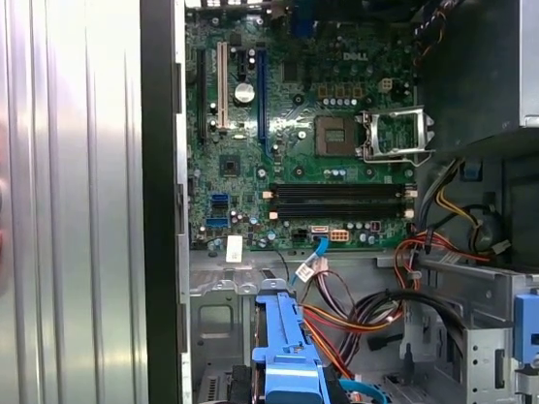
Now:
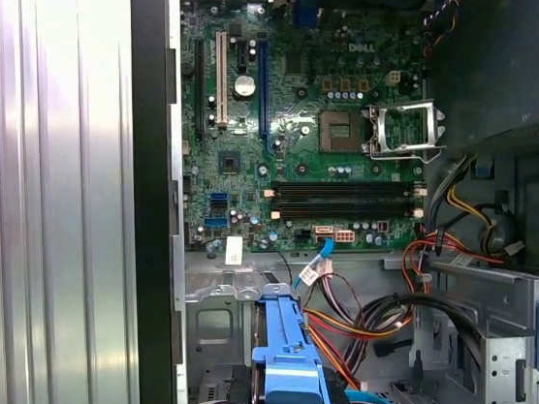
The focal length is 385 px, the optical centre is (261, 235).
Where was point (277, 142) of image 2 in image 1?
[275, 147]
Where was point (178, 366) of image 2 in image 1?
[183, 355]
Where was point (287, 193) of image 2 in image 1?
[284, 194]
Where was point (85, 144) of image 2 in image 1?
[93, 149]
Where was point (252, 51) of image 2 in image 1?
[251, 60]
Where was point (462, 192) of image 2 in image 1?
[451, 193]
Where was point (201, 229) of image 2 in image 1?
[203, 228]
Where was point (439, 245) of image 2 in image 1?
[428, 244]
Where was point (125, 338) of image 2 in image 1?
[131, 333]
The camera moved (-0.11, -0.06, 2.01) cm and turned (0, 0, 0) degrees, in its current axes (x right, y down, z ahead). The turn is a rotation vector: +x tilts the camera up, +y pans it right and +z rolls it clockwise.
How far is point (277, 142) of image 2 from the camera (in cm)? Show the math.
Match in image 1: (275, 147)
Lens distortion: small
Corrected for the turn = (275, 147) rotated by (0, 0, 0) degrees = (275, 147)
Parallax in y = 147 - 142 = 5 px, too small to triangulate
Estimated depth: about 37.4 cm
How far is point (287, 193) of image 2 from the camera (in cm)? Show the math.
Match in image 1: (284, 194)
Lens distortion: small
Corrected for the turn = (284, 194) rotated by (0, 0, 0) degrees = (284, 194)
Parallax in x = 284 - 287 = -3 px, too small to triangulate
Estimated depth: about 37.3 cm
